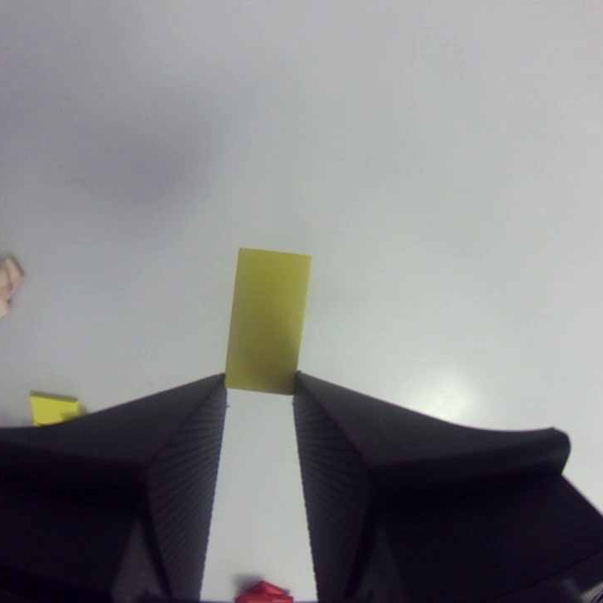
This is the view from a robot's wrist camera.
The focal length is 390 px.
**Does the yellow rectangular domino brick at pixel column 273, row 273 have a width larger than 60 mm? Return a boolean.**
False

